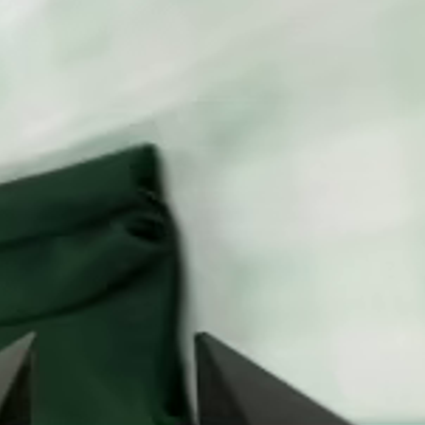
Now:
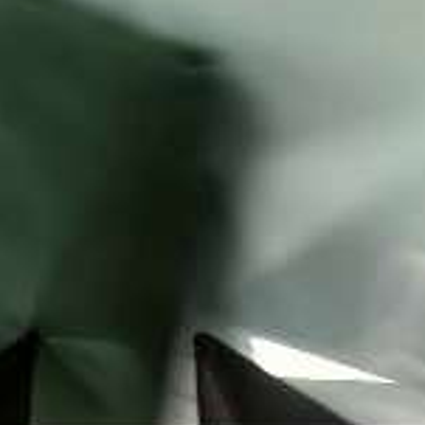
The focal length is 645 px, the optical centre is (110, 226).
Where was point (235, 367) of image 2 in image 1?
on the gripper
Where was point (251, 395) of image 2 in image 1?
on the gripper
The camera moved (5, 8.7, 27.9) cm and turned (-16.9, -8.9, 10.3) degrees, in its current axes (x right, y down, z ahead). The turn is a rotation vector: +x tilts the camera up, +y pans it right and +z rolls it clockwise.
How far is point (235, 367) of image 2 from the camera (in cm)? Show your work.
Same point in image 1: it moves with the camera, so can't triangulate
Estimated depth ≈ 16.5 cm
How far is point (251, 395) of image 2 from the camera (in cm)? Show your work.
Same point in image 1: it moves with the camera, so can't triangulate
Estimated depth ≈ 14.9 cm
